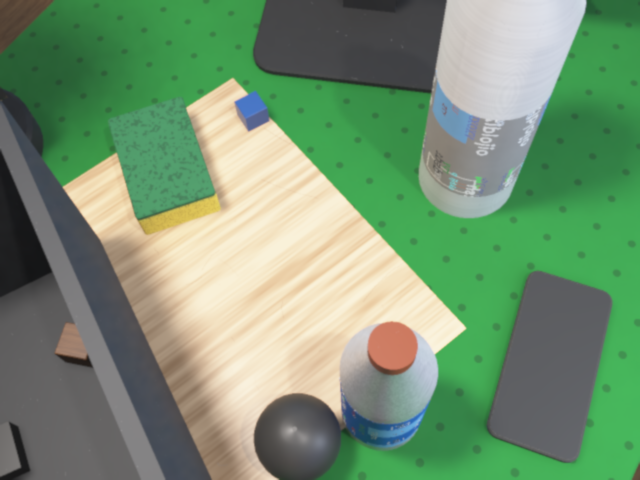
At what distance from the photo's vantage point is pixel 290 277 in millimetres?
652

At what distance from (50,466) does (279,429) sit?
0.198 m

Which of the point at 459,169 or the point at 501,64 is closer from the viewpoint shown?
the point at 501,64

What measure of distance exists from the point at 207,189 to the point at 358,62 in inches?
8.30

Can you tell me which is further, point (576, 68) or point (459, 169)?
point (576, 68)

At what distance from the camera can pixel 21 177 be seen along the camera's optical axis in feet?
1.470

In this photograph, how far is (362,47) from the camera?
2.449ft

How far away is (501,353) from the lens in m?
0.616

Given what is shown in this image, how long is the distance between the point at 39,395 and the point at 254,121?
31.2 cm

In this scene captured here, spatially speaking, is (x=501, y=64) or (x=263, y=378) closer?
(x=501, y=64)

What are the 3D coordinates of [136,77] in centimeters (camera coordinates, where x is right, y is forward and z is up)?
(-18.8, 75.3, 16.6)

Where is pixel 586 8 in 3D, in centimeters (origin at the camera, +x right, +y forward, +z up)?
(27.9, 77.0, 24.2)

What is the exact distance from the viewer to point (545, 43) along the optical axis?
18.11 inches

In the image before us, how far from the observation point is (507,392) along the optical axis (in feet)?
1.947

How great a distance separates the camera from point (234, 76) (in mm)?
749

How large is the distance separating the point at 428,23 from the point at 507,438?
42.0 cm

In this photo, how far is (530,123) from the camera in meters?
0.548
